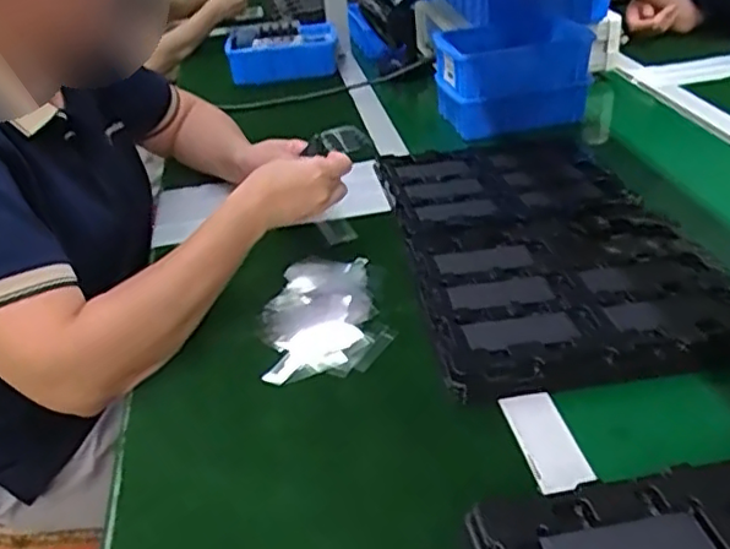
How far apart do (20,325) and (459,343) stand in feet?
1.176

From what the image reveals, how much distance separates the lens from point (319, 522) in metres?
0.473

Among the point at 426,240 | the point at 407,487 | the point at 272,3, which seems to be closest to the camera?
the point at 407,487

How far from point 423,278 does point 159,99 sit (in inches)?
18.36

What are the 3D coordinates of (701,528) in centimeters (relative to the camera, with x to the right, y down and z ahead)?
(19.7, 14.9, 41.3)

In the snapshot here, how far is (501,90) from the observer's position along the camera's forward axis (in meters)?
0.973

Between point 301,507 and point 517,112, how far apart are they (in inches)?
26.89

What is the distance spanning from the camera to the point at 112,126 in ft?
2.795

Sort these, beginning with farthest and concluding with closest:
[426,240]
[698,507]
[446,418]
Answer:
[426,240] > [446,418] > [698,507]

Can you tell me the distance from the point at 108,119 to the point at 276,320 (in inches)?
14.24

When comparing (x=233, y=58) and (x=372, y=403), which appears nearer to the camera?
(x=372, y=403)

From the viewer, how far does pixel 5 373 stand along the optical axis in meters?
0.577

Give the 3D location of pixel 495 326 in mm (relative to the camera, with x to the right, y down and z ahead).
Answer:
(113, 45, 610)

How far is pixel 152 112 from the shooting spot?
36.04 inches

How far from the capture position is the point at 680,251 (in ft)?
2.198

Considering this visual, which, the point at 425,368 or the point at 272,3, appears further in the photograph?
the point at 272,3

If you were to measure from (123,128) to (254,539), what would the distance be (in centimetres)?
58.8

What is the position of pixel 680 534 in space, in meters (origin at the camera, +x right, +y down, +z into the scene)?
(0.184, 0.151, 0.410)

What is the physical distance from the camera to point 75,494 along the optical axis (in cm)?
77.9

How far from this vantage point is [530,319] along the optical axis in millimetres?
612

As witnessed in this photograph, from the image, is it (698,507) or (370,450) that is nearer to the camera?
(698,507)

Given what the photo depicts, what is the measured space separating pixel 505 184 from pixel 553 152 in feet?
0.359

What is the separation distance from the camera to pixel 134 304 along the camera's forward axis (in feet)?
1.982
